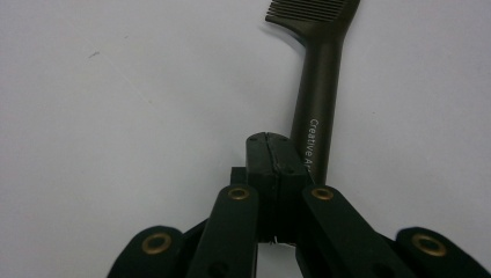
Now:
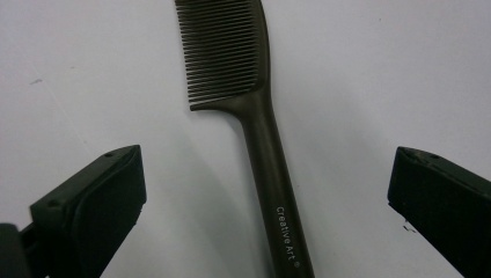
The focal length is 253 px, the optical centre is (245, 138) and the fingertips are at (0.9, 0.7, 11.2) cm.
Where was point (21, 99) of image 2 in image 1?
[82, 71]
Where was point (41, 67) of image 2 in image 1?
[97, 41]
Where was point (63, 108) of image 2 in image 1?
[123, 73]
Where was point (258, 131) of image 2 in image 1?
[322, 53]
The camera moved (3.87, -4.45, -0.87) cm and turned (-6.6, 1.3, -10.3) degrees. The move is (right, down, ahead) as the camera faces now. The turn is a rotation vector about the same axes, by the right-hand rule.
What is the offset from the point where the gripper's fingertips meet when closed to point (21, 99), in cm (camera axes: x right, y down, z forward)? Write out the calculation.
Same point in image 1: (82, 71)
Lens distortion: small
Corrected for the turn = (82, 71) rotated by (6.6, -1.3, 10.3) degrees = (84, 7)
Shift in y = 7 - 99 = -92 px
Pixels from centre = 7 - 138 = -131 px
Depth = (focal length · move down - pixels from centre · move ahead) / shift = (253 · (-4.45) - (-131) · (-0.87)) / (-92) = (-1125.85 - 113.97) / (-92) = -1239.82 / (-92) = 13.5 cm
Right of the camera = (x - centre x) · depth / focal length = (21 - 245) · 13.5 / 253 = -12.0 cm
Down from the camera = (y - centre y) · depth / focal length = (99 - 138) · 13.5 / 253 = -2.1 cm
From the fingertips = (right, down, depth) - fingertips = (-12.0, -2.1, 13.5) - (0.9, 0.7, 11.2) = (-12.9, -2.8, 2.3) cm
Is that point where the fingertips would close? no
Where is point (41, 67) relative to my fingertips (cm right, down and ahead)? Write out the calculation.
Same point in image 1: (97, 41)
Lens distortion: small
Corrected for the turn = (97, 41) rotated by (6.6, -1.3, 10.3) degrees = (104, -24)
Shift in y = -24 - 67 = -91 px
Pixels from centre = -24 - 138 = -162 px
Depth = (focal length · move down - pixels from centre · move ahead) / shift = (253 · (-4.45) - (-162) · (-0.87)) / (-91) = (-1125.85 - 140.94) / (-91) = -1266.79 / (-91) = 13.9 cm
Right of the camera = (x - centre x) · depth / focal length = (41 - 245) · 13.9 / 253 = -11.2 cm
Down from the camera = (y - centre y) · depth / focal length = (67 - 138) · 13.9 / 253 = -3.9 cm
From the fingertips = (right, down, depth) - fingertips = (-11.2, -3.9, 13.9) - (0.9, 0.7, 11.2) = (-12.1, -4.6, 2.7) cm
Is that point where the fingertips would close? no
